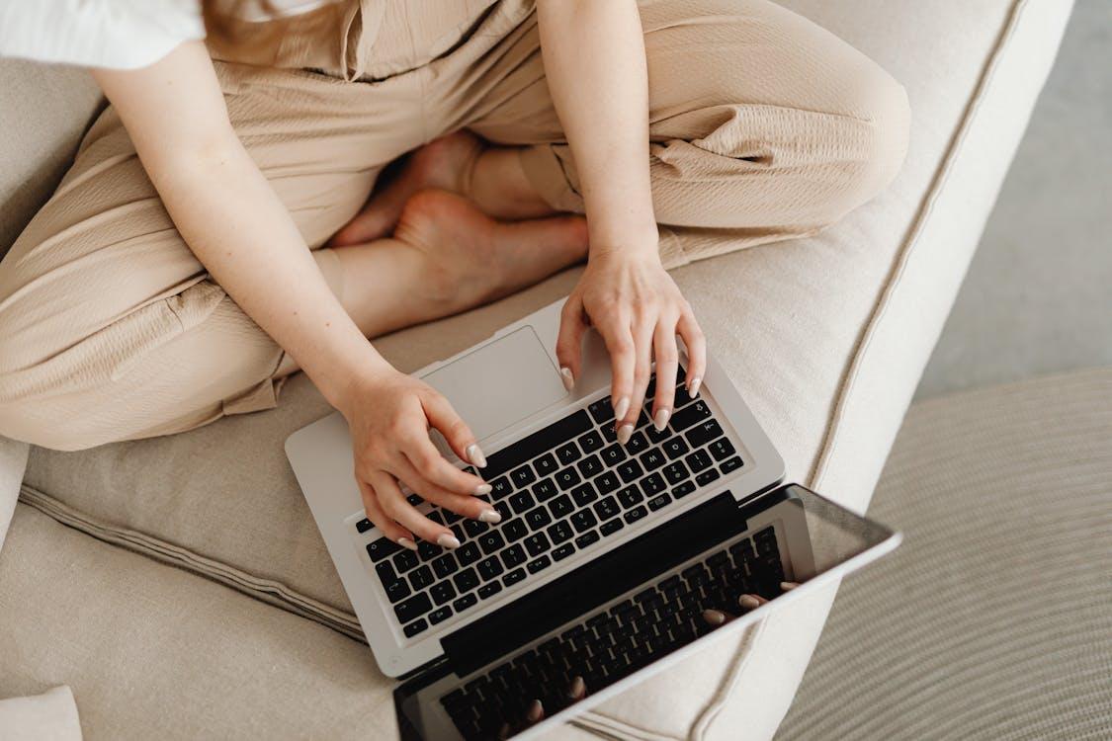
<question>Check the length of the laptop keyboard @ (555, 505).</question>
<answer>26.0cm.</answer>
